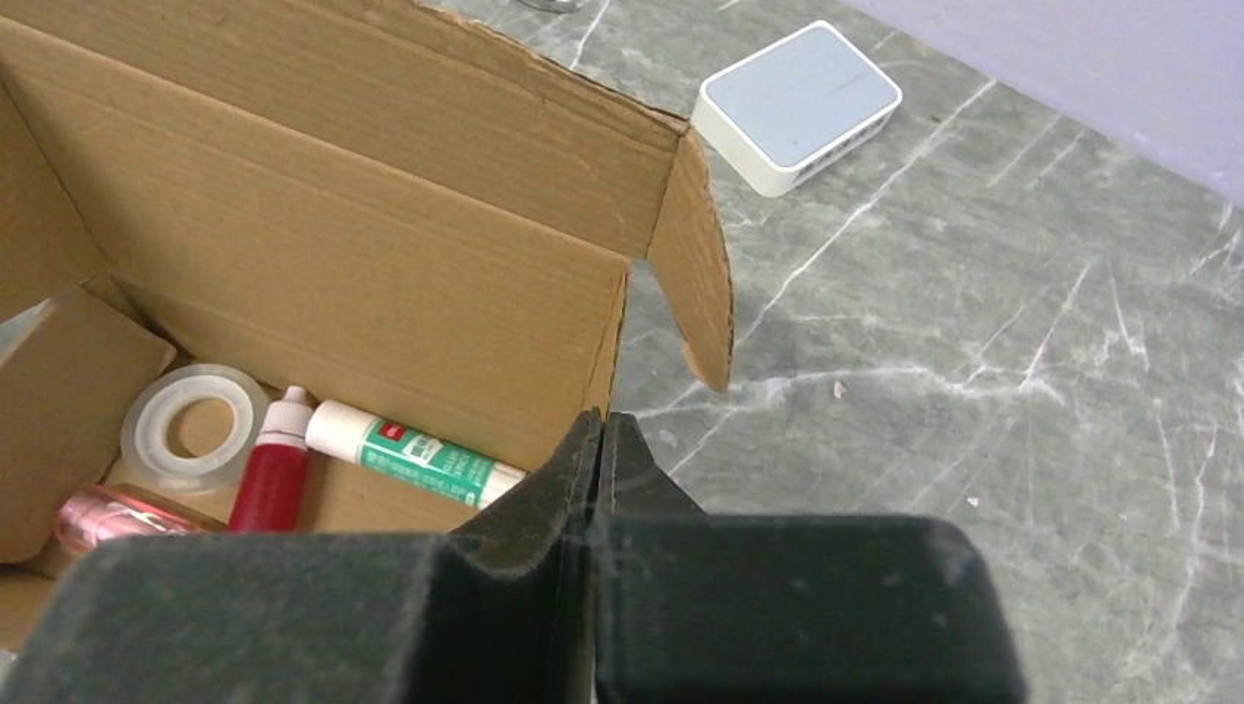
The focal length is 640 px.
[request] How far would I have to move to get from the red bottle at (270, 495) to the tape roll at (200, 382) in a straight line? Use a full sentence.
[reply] Measured point to point, the red bottle at (270, 495) and the tape roll at (200, 382) are 0.057 m apart.
